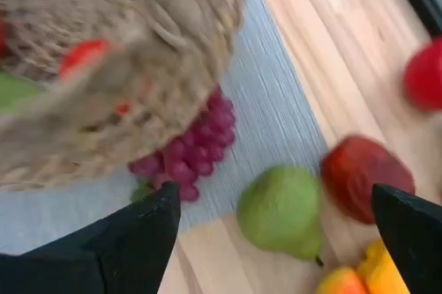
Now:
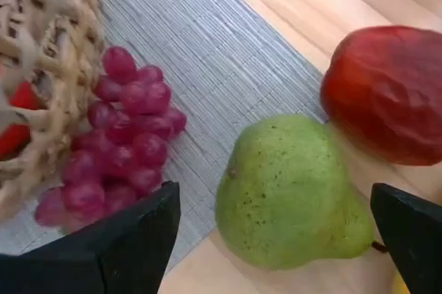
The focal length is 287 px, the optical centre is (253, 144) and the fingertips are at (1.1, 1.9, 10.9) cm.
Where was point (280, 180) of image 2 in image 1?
[286, 202]
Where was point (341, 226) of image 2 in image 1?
[305, 239]
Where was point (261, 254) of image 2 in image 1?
[260, 236]
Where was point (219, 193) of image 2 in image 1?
[243, 194]
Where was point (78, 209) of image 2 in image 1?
[172, 175]
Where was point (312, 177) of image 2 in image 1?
[302, 208]
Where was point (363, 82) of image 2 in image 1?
[347, 168]
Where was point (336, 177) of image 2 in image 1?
[314, 213]
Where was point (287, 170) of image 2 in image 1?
[290, 199]
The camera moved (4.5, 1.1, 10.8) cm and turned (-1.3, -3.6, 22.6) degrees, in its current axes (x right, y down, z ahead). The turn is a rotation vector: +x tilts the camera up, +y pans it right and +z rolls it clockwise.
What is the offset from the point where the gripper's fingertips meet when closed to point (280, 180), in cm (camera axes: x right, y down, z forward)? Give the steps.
In image 1: (286, 202)
Lens distortion: small
Corrected for the turn = (286, 202) rotated by (1.3, 3.6, -22.6) degrees = (323, 175)
Shift in x = 323 − 280 = 43 px
Pixels from centre = 323 − 253 = 70 px
Depth = (focal length × move right − pixels from centre × move ahead) ÷ shift = (287 × 4.5 − 70 × 10.8) ÷ 43 = (1291.5 − 756) ÷ 43 = 535.5 ÷ 43 = 12.5 cm
Right of the camera = (x − centre x) × depth ÷ focal length = (280 − 253) × 12.5 ÷ 287 = 1.2 cm
Down from the camera = (y − centre y) × depth ÷ focal length = (180 − 144) × 12.5 ÷ 287 = 1.6 cm
From the fingertips = (right, down, depth) − fingertips = (1.2, 1.6, 12.5) − (1.1, 1.9, 10.9) = (0.1, -0.3, 1.6) cm
Would closing now pinch that exact spot? maybe
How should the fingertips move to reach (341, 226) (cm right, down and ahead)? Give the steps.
In image 1: (305, 239)
Lens distortion: small
Corrected for the turn = (305, 239) rotated by (1.3, 3.6, -22.6) degrees = (355, 203)
Shift in y = 203 − 226 = -23 px
Pixels from centre = 203 − 144 = 59 px
Depth = (focal length × move down − pixels from centre × move ahead) ÷ shift = (287 × 1.1 − 59 × 10.8) ÷ (-23) = (315.7 − 637.2) ÷ (-23) = -321.5 ÷ (-23) = 14.0 cm
Right of the camera = (x − centre x) × depth ÷ focal length = (341 − 253) × 14.0 ÷ 287 = 4.3 cm
Down from the camera = (y − centre y) × depth ÷ focal length = (226 − 144) × 14.0 ÷ 287 = 4.0 cm
From the fingertips = (right, down, depth) − fingertips = (4.3, 4.0, 14.0) − (1.1, 1.9, 10.9) = (3.2, 2.1, 3.1) cm
Would closing now pinch that exact spot? no
